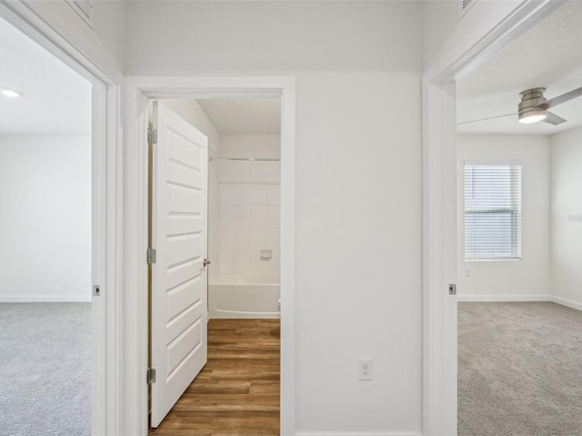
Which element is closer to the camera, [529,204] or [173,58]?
[173,58]

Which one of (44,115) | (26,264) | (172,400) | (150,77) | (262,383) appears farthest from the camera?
(26,264)

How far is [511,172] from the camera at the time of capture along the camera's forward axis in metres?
5.03

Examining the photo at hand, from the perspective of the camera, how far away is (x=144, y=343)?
173cm

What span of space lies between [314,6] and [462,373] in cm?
299

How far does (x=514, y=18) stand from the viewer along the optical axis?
45.5 inches

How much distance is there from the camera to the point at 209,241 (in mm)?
4105

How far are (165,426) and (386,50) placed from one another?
2651mm

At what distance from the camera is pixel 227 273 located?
15.0 feet

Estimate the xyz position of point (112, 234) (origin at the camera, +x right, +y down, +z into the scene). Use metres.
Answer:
(-0.98, 0.09, 1.60)

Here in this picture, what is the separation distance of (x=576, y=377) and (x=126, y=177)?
377 cm

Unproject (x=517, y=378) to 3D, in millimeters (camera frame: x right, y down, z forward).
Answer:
(1847, 1311, 2562)

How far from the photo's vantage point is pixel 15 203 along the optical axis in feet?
14.6

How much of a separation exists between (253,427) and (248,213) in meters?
3.15

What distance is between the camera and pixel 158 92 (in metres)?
1.75

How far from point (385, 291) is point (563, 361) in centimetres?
242

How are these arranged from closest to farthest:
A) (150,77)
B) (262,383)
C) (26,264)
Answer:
(150,77) → (262,383) → (26,264)

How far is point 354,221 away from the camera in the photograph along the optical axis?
5.85 feet

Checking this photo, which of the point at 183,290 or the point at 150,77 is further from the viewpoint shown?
the point at 183,290

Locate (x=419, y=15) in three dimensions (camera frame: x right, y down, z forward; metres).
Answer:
(0.74, -1.17, 1.79)

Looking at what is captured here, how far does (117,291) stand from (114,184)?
58 centimetres

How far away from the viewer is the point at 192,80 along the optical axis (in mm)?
1718

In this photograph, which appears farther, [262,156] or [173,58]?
[262,156]
